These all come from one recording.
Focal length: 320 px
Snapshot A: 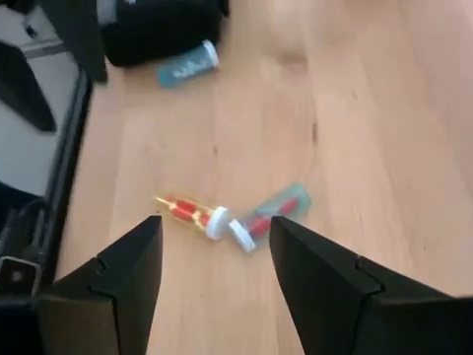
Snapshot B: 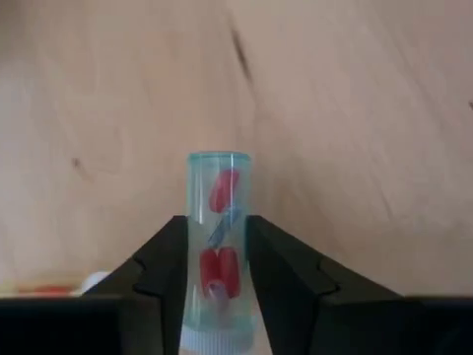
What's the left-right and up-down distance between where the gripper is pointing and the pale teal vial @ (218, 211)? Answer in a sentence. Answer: Aiming the tool tip at the pale teal vial @ (218, 211) without moving forward requires 0.1 cm left and 0.9 cm up.
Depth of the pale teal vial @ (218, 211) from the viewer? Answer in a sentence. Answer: From the viewpoint of this photo, the pale teal vial @ (218, 211) is 10.3 cm away.
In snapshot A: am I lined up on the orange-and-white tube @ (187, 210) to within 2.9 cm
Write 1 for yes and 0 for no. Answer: 0
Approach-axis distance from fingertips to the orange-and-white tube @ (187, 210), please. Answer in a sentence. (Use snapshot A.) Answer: The fingertips would come level with the orange-and-white tube @ (187, 210) after a forward move of 15.2 cm.
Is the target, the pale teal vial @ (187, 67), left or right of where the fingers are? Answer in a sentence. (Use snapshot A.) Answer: The pale teal vial @ (187, 67) lies to the gripper's left.
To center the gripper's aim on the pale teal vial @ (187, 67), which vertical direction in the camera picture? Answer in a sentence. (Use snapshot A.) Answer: Seen from the hand camera, aiming at the pale teal vial @ (187, 67) calls for a shift up.
